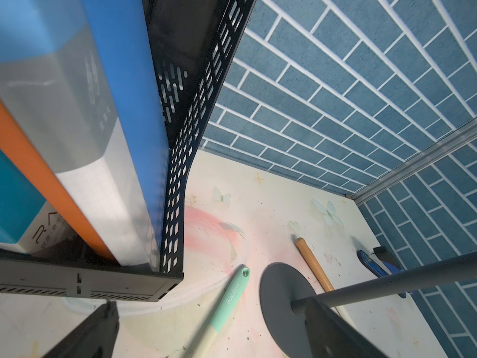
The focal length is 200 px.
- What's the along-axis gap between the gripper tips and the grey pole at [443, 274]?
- 6.6cm
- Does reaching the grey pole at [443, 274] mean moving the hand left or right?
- right
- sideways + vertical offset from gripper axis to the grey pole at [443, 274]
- right by 20.8cm and down by 5.3cm
